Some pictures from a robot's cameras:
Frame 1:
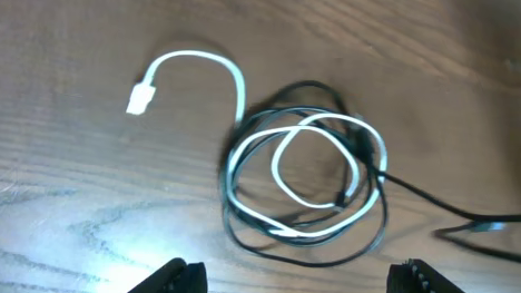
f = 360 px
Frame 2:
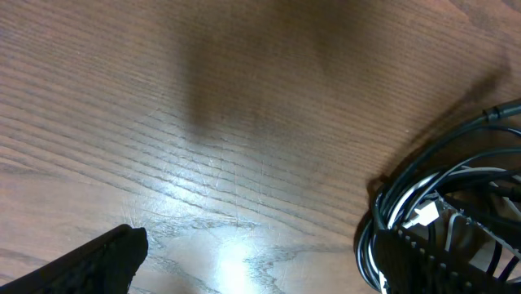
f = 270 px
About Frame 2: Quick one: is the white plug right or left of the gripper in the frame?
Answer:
right
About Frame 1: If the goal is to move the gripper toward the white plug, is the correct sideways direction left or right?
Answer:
left
